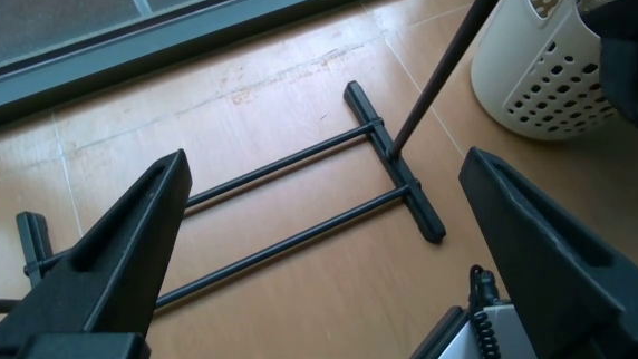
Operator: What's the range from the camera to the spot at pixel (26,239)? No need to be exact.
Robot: It's about 68 centimetres away.
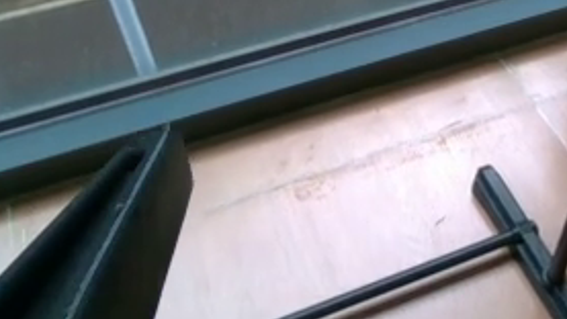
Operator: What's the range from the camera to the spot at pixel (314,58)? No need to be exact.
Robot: It's about 110 centimetres away.
